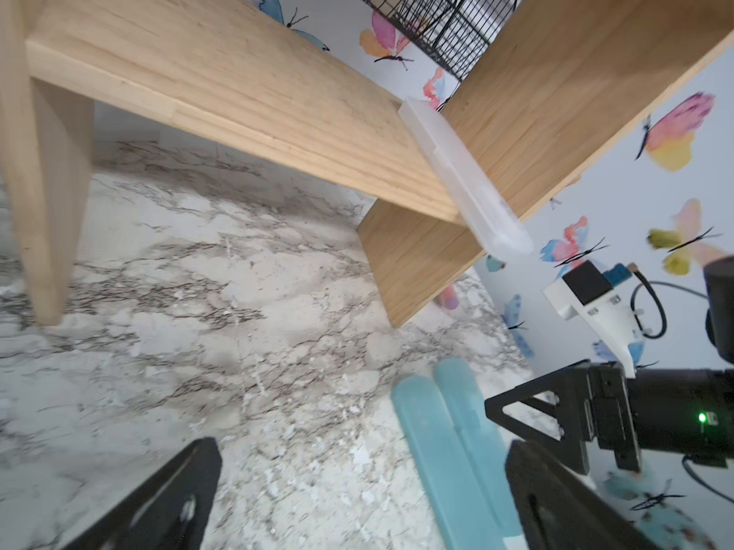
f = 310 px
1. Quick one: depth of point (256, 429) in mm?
286
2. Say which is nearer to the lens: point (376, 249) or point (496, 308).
point (376, 249)
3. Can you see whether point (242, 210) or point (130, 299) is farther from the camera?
point (242, 210)
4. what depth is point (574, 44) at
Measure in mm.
307
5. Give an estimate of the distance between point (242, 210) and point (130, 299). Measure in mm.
189
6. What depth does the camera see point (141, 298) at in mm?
296
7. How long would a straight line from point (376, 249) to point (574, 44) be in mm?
327
